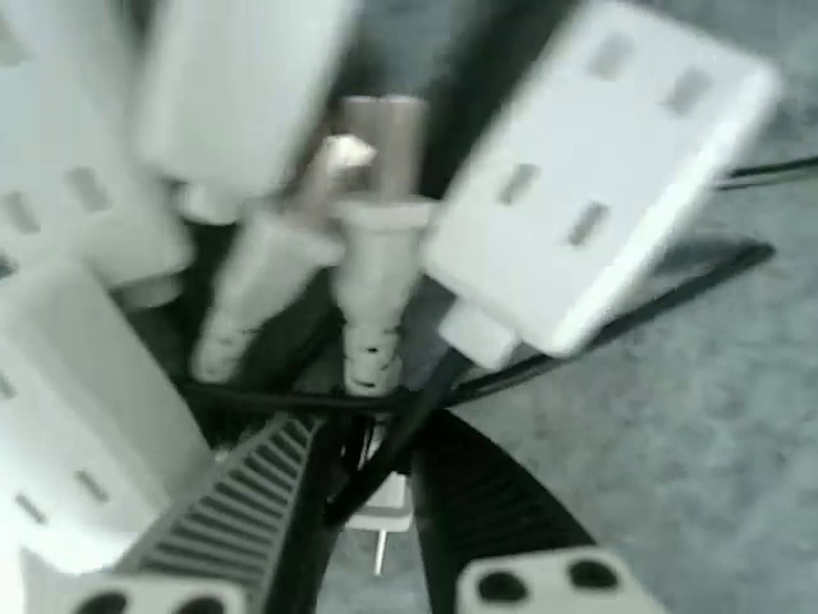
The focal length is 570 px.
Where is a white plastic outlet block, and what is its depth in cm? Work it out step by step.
Pixel: (597, 163)
Endpoints: (483, 313), (696, 30)
Size in pixels = sqrt((696 - 483)^2 + (313 - 30)^2) = 354 px
Real size ≈ 5.2 cm
Depth = focal length * real size / size in pixels = 570 * 5.2 / 354 = 8.4 cm
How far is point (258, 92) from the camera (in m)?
0.088
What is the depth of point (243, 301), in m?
0.105
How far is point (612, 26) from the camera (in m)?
0.087
